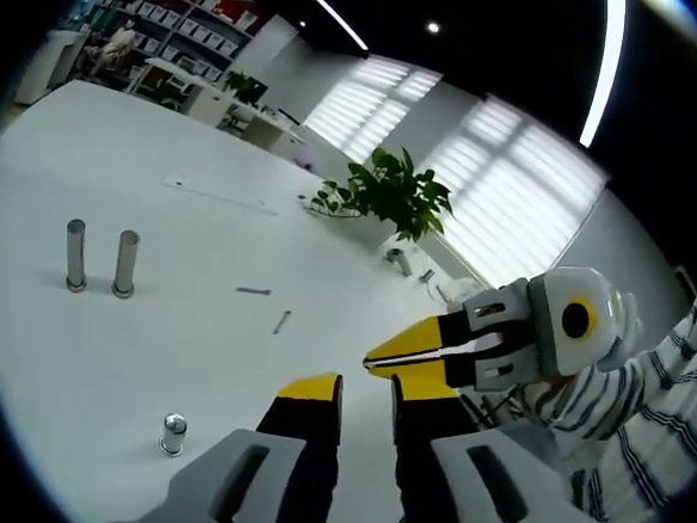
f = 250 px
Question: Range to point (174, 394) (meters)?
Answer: 0.149 m

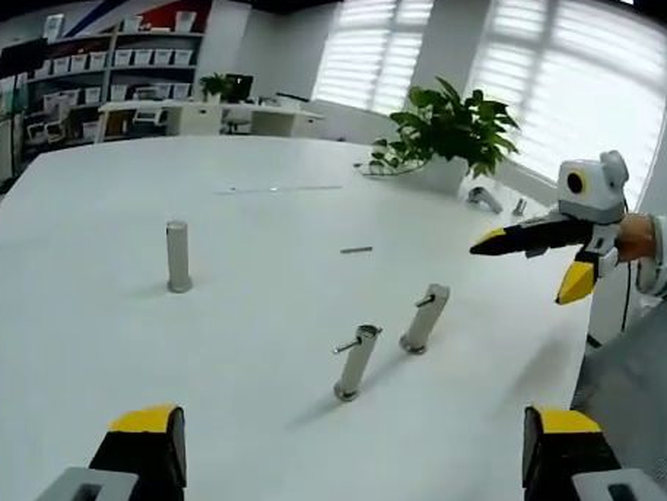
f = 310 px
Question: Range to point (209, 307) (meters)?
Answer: 0.260 m

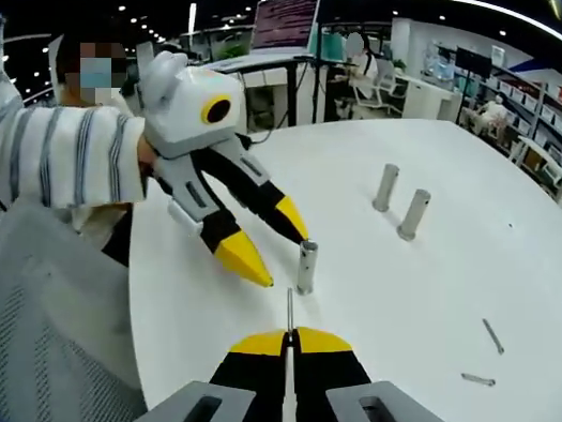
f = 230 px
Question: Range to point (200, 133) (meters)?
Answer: 0.165 m

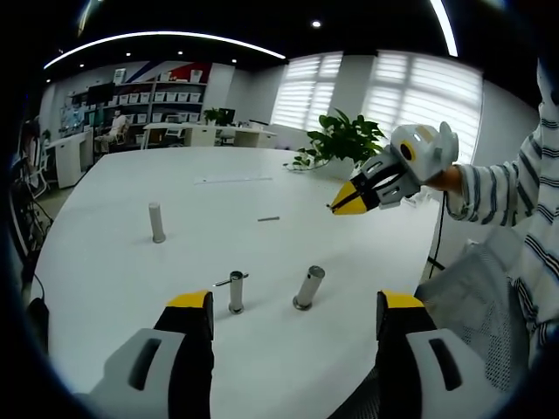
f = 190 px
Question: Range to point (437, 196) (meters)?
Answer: 1.749 m

